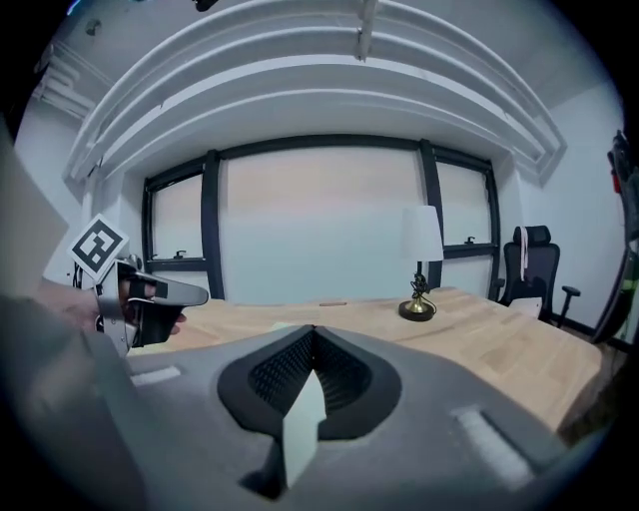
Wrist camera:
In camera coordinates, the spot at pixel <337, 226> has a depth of 99 centimeters.
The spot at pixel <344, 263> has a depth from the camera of 101 centimeters.
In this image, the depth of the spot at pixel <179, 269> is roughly 102 centimeters.
